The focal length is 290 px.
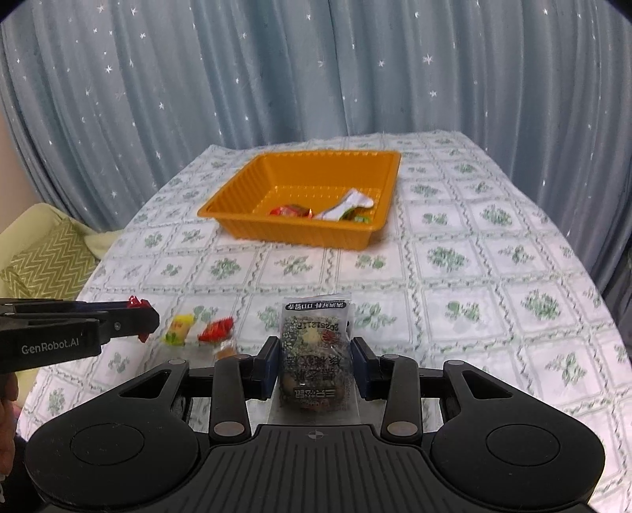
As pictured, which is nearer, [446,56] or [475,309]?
[475,309]

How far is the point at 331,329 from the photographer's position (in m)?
0.141

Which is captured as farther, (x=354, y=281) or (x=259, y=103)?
(x=259, y=103)

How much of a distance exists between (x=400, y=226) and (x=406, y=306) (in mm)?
150

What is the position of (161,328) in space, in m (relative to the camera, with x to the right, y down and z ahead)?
(-0.199, 0.072, 0.342)

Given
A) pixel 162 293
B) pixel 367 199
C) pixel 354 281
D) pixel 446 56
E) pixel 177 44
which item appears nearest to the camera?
pixel 354 281

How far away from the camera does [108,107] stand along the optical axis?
74.0 cm

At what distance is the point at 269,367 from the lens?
4.07 inches

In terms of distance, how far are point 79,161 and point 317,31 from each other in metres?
1.091

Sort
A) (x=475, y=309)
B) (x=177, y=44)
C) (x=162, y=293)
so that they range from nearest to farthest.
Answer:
(x=475, y=309) → (x=162, y=293) → (x=177, y=44)

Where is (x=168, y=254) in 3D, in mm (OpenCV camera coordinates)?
(-252, -31, 466)

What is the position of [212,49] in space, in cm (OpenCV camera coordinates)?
(-30.2, -66.0, 64.9)

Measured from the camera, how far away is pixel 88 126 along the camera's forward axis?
2.658ft

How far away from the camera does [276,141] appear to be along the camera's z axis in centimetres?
87.4

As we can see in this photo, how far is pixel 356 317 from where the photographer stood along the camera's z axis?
12.18 inches

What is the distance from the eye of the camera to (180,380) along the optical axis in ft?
0.247

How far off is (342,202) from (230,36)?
2.145 ft

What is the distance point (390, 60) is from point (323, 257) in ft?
2.169

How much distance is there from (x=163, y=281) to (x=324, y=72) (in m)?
0.652

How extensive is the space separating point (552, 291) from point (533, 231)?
125 mm

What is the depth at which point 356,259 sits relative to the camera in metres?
0.377

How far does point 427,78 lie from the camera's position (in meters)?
0.636

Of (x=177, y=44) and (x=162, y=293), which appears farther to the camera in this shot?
(x=177, y=44)
